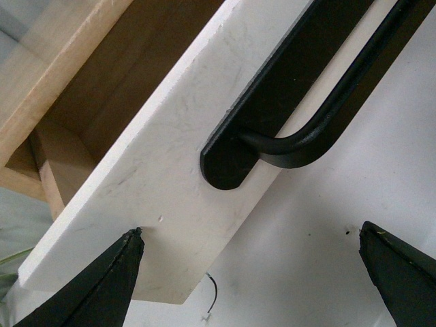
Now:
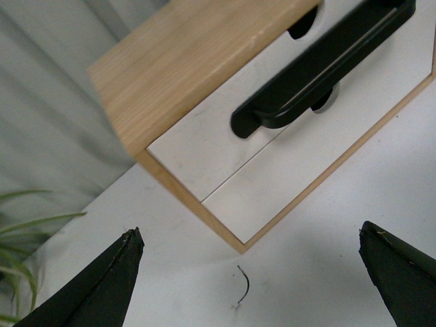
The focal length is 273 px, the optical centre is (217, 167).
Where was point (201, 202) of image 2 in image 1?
hidden
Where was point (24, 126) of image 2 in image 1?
out of view
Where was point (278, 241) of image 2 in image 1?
[241, 231]
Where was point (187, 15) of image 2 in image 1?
out of view
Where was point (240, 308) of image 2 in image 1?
[211, 318]
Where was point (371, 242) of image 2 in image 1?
on the gripper
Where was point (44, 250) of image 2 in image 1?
[13, 294]
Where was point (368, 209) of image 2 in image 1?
[332, 172]
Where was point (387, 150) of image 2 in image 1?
hidden
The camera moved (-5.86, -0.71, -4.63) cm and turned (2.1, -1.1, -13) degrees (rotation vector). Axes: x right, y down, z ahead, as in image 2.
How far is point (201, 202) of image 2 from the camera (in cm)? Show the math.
Match in image 1: hidden, so can't triangulate
Depth ~ 24.9 cm
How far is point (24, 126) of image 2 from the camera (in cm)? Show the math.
Match in image 1: out of view, so can't triangulate
Depth ~ 42.2 cm
